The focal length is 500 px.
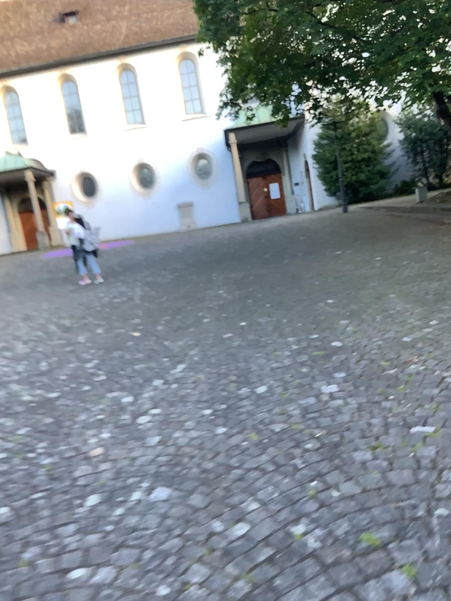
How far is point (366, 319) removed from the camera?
4703 millimetres

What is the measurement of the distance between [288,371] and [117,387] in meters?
1.36

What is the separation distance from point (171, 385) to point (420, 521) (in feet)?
7.42

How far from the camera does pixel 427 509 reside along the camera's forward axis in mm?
2020

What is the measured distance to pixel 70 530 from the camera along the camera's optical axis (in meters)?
2.27

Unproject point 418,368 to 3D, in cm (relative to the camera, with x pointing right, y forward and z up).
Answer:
(129, 337, -50)

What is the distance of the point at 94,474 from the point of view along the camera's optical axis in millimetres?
2734

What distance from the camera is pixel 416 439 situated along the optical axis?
2529 mm

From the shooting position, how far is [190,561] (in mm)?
1958

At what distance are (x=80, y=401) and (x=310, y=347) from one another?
6.21ft

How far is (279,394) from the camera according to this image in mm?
3383

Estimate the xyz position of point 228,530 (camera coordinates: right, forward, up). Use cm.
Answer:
(1, 210, -98)

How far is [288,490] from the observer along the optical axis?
2.29 metres

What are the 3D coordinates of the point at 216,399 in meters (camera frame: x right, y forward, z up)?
(-0.06, 3.48, -0.73)

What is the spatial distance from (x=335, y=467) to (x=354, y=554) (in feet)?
1.92

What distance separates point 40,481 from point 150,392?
1.18m

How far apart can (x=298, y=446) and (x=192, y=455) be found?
580 mm

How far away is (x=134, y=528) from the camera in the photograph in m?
2.22
